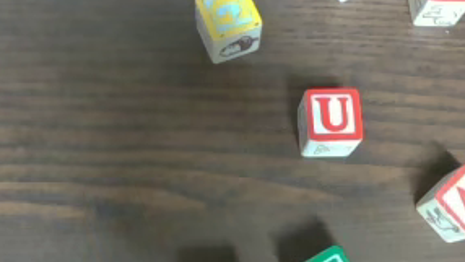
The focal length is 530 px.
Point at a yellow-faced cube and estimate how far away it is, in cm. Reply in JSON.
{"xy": [228, 13], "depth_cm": 29.6}
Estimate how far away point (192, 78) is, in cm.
31.5
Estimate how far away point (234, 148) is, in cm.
30.7
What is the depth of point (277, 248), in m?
0.294
